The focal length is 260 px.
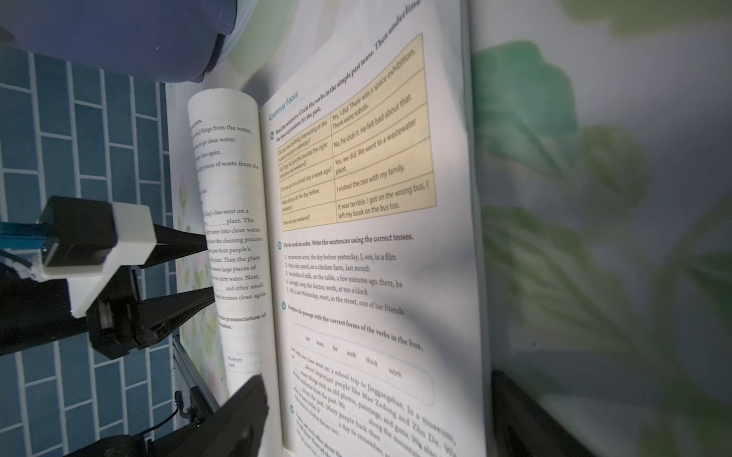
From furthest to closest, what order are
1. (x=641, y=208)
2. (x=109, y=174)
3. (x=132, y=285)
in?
1. (x=109, y=174)
2. (x=132, y=285)
3. (x=641, y=208)

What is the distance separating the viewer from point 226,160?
0.553 ft

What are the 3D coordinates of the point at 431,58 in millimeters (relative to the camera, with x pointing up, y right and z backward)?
(63, 25, -98)

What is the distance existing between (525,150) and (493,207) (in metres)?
0.019

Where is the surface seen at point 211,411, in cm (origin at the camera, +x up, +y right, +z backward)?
(-23.9, -22.5, -37.0)

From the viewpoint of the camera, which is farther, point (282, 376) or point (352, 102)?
point (282, 376)

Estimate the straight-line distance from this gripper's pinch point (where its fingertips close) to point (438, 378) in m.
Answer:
0.030

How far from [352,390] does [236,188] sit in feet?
0.452

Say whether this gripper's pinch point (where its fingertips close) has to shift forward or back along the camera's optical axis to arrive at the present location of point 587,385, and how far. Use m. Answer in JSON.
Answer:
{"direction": "back", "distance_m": 0.020}

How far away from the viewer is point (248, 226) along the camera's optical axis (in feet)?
0.578

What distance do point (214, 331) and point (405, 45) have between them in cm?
38.6

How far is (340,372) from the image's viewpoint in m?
0.148

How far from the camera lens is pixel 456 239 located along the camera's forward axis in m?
0.095

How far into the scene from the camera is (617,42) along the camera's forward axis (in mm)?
69

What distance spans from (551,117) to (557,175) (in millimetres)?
17

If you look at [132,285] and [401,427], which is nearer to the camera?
[401,427]

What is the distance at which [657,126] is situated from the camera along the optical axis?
0.212 ft

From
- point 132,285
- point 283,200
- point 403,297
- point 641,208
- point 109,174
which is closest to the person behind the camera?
point 641,208

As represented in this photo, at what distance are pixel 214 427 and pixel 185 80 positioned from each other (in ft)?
1.084

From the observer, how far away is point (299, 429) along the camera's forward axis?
0.184 m

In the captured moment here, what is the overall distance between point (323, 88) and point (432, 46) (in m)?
0.071

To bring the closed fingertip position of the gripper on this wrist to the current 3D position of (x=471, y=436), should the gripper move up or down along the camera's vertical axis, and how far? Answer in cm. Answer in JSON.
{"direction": "down", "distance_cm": 2.0}

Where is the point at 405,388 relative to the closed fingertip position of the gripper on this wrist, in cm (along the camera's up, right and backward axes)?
(-1.5, 1.7, -2.1)

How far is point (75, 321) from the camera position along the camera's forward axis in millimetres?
211

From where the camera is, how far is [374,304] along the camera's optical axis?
126mm

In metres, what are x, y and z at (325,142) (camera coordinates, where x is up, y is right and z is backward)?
(0.049, -0.024, -0.147)
